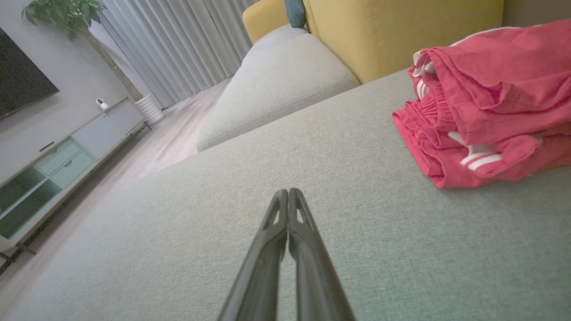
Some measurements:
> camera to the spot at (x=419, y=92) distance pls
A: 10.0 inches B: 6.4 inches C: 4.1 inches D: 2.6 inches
A
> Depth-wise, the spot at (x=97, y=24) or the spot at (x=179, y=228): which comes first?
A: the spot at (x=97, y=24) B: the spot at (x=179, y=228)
B
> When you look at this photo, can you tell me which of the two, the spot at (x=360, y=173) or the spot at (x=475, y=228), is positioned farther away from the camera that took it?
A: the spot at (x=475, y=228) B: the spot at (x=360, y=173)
B
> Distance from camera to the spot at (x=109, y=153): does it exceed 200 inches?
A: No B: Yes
A
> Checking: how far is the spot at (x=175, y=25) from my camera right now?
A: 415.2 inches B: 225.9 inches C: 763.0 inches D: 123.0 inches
D
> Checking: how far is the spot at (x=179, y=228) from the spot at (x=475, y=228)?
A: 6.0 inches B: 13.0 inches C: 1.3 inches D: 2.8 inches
B
